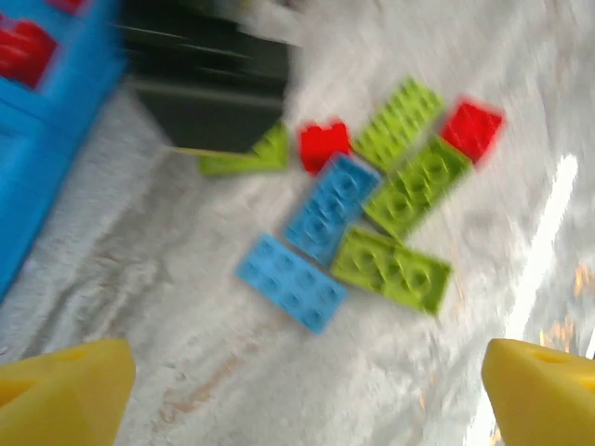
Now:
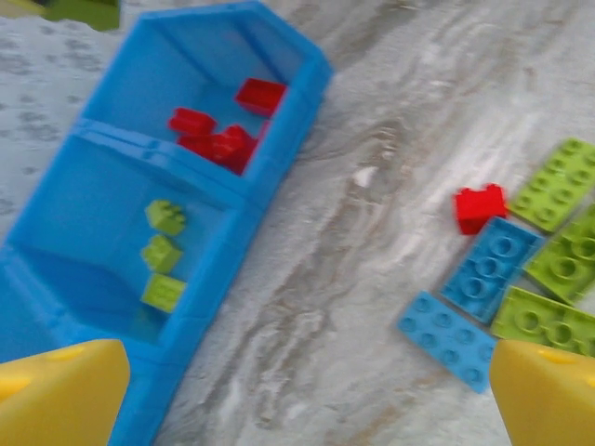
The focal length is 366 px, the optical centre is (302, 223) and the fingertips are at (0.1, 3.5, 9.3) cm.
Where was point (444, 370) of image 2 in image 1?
[286, 315]
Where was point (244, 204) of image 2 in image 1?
[41, 130]
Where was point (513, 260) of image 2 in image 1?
[354, 201]
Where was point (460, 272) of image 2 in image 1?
[304, 214]
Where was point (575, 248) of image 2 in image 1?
[406, 189]
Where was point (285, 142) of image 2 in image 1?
[100, 51]
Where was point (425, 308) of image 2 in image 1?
[268, 253]
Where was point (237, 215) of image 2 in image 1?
[31, 144]
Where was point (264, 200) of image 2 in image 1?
[75, 127]
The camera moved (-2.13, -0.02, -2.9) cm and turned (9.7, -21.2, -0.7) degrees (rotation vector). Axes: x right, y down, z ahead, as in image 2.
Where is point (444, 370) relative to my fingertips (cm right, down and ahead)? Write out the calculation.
In image 1: (286, 315)
Lens distortion: small, but the shift is too small to rely on once the turn is undone
Estimated depth ~ 24.0 cm
Right of the camera ~ 9.4 cm
Down from the camera ~ 9.8 cm
From the fingertips = (right, down, depth) - fingertips = (9.4, 9.8, 24.0) - (0.1, 3.5, 9.3) = (9.3, 6.3, 14.7) cm
Would the fingertips close on that exact spot? no
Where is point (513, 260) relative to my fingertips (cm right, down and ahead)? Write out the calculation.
In image 1: (354, 201)
Lens distortion: small
With the camera's turn undone = (354, 201) rotated by (-9.7, 21.2, 0.7) degrees = (508, 267)
Shift in y = 267 - 260 = 7 px, too small to triangulate
Estimated depth ~ 22.6 cm
Right of the camera ~ 13.2 cm
Down from the camera ~ 2.3 cm
From the fingertips = (right, down, depth) - fingertips = (13.2, 2.3, 22.6) - (0.1, 3.5, 9.3) = (13.1, -1.2, 13.3) cm
Would the fingertips close on that exact spot? no
